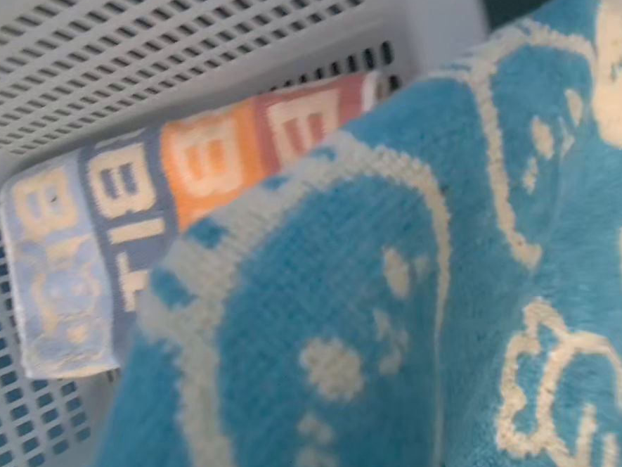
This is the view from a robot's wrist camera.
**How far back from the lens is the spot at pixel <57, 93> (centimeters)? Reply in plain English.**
The distance from the camera to the spot at pixel <57, 93> comes out to 26.3 centimeters.

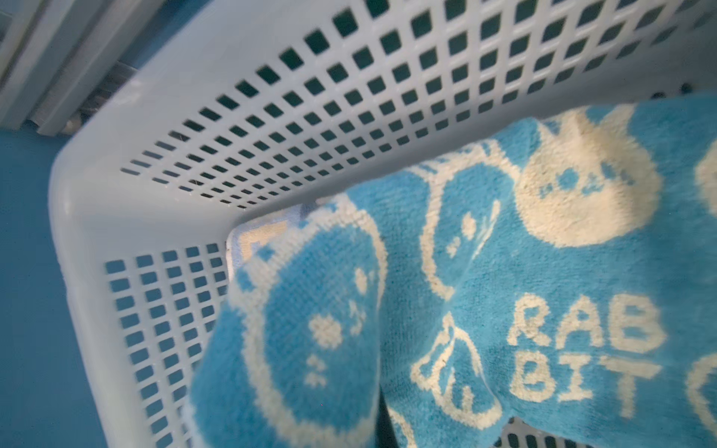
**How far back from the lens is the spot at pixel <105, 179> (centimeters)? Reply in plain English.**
The distance from the camera to the spot at pixel <105, 179> comes out to 14.1 centimeters.

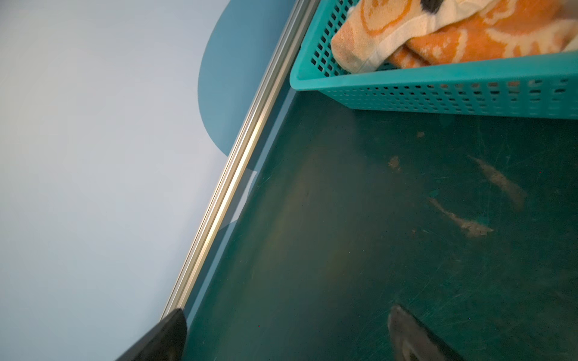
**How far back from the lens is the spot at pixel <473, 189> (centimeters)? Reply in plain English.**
The distance from the camera to the spot at pixel <473, 189> comes out to 19.4 centimeters.

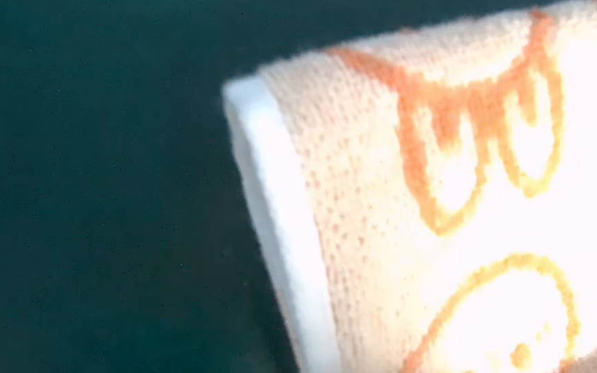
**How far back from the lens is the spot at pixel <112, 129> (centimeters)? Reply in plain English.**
The distance from the camera to the spot at pixel <112, 129> comes out to 8.8 centimeters.

